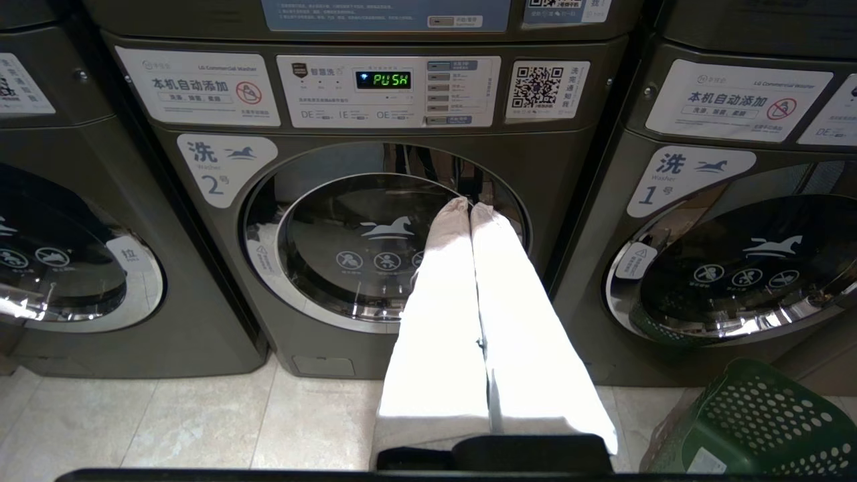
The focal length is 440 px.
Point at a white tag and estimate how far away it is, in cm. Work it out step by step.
Pixel: (721, 101)
Edges: (658, 95), (809, 108)
Span in pixels = √((809 - 658)² + (108 - 95)²) = 152 px
Physical span ≈ 19.3 cm
Distance = focal length · physical span / span in pixels = 440 · 19.3 / 152 = 55.9 cm
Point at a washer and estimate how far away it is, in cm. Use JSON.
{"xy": [117, 312], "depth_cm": 95.8}
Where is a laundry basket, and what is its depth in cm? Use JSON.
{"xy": [760, 427], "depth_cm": 107.8}
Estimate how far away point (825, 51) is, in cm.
51.7
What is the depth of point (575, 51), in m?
0.549
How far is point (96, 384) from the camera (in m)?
1.242
